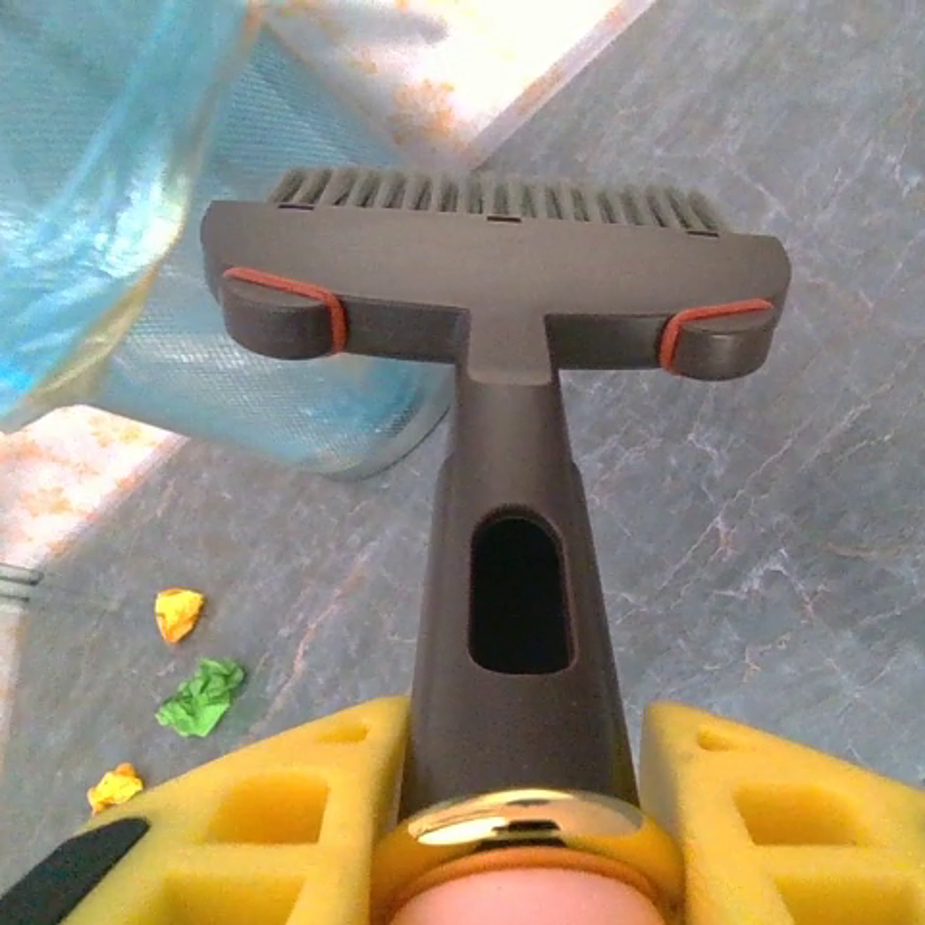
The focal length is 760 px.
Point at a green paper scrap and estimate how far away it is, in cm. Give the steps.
Pixel: (199, 702)
Endpoints: (185, 681), (222, 714)
Size in pixels = √((222 - 185)² + (714 - 681)²) = 50 px
Physical size ≈ 3.4 cm
Depth = focal length · physical size / size in pixels = 760 · 3.4 / 50 = 51.7 cm
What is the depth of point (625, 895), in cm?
6.4
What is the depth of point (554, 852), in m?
0.065
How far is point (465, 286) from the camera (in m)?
0.159
